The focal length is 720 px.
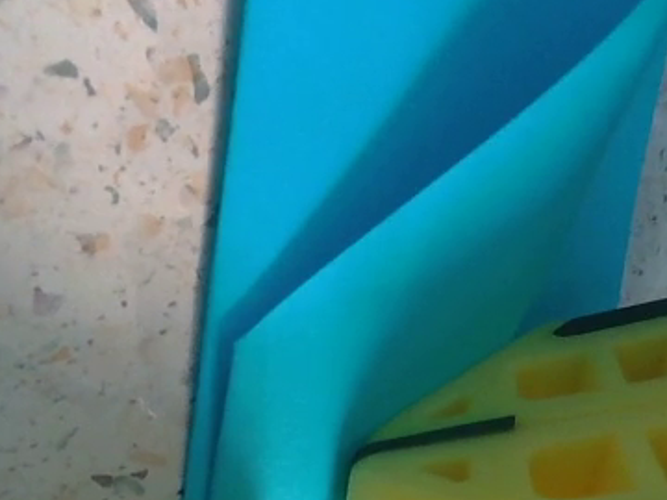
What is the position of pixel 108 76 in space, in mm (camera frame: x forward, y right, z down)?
(69, -22, -17)

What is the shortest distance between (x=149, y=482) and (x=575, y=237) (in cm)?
8.4

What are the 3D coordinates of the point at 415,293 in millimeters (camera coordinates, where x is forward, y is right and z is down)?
(97, 11, 6)

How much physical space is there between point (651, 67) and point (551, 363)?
0.060 metres

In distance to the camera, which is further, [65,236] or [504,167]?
[504,167]

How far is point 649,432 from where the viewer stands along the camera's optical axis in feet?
0.276

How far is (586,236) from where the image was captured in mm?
130

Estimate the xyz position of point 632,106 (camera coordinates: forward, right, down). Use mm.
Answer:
(132, 51, -24)

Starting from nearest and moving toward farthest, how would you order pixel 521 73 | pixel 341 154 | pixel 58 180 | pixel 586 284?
1. pixel 58 180
2. pixel 341 154
3. pixel 521 73
4. pixel 586 284

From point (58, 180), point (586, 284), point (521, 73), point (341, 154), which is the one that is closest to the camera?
point (58, 180)

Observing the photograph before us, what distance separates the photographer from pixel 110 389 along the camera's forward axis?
0.240 ft

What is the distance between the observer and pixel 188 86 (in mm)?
75

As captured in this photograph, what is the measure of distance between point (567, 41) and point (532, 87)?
0.033ft

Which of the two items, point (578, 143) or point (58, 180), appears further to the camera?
point (578, 143)

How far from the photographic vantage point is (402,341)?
0.320ft

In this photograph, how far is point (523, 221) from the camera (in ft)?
0.354

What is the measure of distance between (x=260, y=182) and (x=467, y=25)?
0.038 meters

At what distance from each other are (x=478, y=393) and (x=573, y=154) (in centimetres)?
3.8

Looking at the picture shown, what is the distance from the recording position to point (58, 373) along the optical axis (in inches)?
2.72

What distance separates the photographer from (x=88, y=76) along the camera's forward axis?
67mm

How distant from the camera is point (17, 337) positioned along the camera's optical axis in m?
0.066

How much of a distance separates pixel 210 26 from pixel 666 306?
0.250 feet

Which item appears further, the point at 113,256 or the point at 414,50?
the point at 414,50
